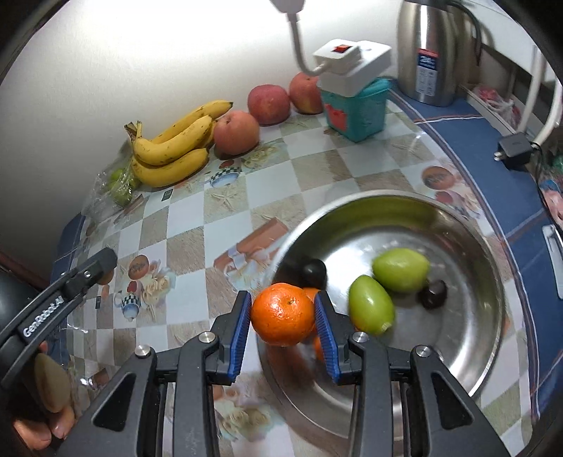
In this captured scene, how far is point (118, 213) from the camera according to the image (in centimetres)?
36.7

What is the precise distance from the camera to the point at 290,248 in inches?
7.66

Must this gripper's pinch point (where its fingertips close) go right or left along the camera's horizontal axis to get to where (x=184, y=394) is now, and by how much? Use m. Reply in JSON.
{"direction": "left", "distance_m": 0.030}

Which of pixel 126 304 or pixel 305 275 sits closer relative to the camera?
pixel 305 275

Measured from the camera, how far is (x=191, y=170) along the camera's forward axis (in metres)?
0.318

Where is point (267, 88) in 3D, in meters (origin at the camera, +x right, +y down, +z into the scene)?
(-0.022, -0.256, 0.294)

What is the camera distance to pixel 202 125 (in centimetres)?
28.9

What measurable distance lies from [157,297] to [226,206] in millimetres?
154

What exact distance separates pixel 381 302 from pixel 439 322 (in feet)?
0.257

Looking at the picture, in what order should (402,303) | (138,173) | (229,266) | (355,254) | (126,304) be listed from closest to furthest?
(402,303)
(355,254)
(229,266)
(126,304)
(138,173)

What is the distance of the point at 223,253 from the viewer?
0.248 metres

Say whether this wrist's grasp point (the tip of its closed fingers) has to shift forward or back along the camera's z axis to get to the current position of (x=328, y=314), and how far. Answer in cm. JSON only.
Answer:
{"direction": "back", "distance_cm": 3.4}

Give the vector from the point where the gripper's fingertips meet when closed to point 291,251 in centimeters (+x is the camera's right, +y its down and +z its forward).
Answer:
(0.9, -2.7, 6.6)

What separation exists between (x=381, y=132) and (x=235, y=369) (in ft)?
1.104

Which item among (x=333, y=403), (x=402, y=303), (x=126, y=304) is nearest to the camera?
(x=333, y=403)

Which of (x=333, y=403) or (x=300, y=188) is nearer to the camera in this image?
(x=333, y=403)

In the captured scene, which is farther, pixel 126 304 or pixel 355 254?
pixel 126 304

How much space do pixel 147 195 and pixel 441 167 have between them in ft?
1.608

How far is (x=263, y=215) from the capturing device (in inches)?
10.06

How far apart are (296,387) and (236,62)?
48.6 cm

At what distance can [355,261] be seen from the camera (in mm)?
204

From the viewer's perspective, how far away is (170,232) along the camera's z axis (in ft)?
0.938

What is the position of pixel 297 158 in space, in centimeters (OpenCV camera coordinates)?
(2.4, -11.5, 28.0)

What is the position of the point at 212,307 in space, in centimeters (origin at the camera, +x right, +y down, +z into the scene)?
(-7.6, 7.3, 22.4)

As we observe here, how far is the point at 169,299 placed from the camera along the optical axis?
243 mm

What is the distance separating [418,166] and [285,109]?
22.6 centimetres

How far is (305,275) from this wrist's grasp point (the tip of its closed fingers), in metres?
0.064
